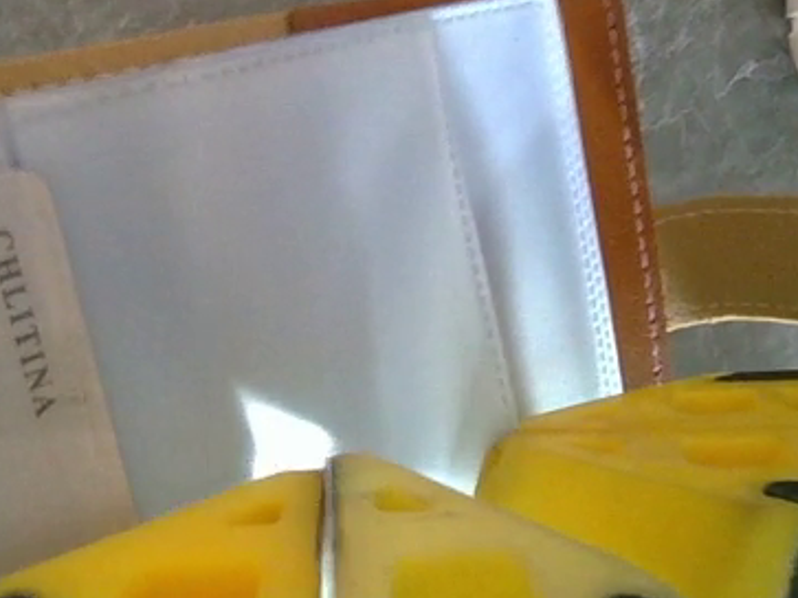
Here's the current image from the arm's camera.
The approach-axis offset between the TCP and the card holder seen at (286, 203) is 1.5 cm.
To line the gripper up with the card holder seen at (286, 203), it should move 0.5 cm to the left and 2.9 cm up.
